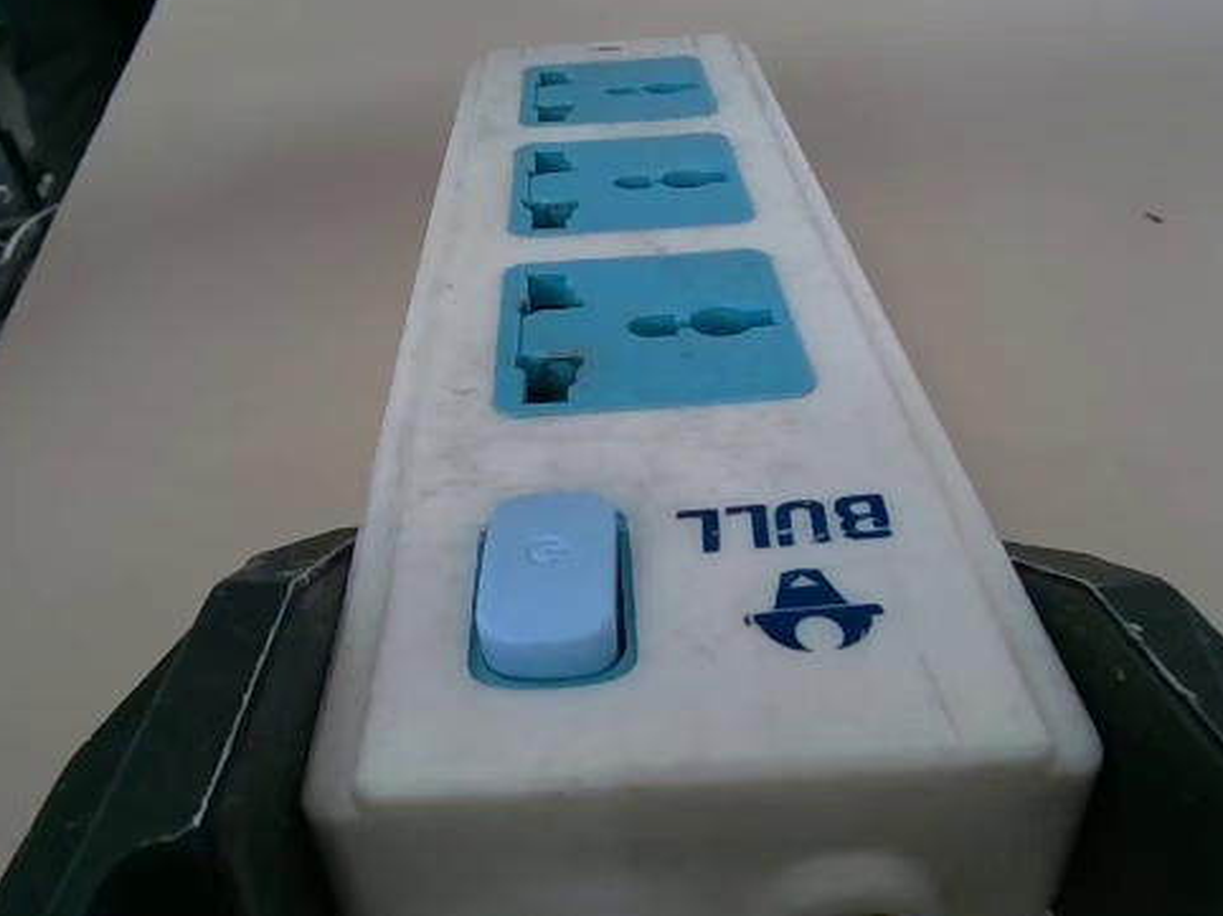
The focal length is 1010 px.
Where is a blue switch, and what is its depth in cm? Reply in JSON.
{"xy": [551, 587], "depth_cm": 7.5}
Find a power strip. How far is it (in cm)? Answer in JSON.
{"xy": [696, 688], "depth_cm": 7.2}
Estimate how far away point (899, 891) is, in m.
0.07
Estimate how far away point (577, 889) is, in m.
0.07
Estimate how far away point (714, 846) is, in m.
0.07
